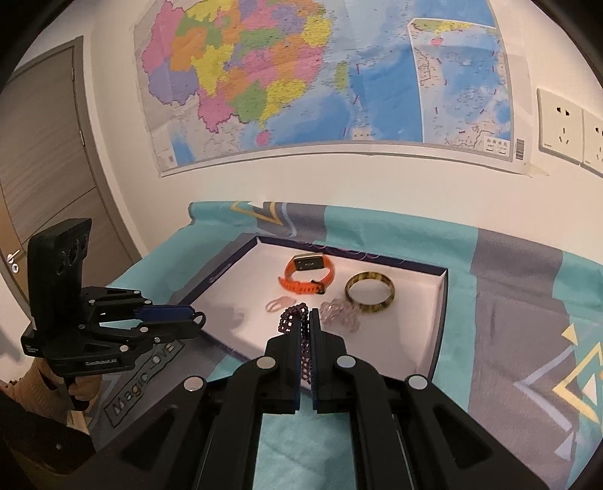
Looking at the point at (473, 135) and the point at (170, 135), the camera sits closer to the point at (473, 135).
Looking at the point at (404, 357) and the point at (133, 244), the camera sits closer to the point at (404, 357).
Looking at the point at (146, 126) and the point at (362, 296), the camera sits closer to the point at (362, 296).
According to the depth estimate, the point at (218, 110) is 390 mm from the camera.
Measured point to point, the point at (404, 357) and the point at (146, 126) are 906 mm apart.
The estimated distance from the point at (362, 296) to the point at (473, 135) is 264 mm.
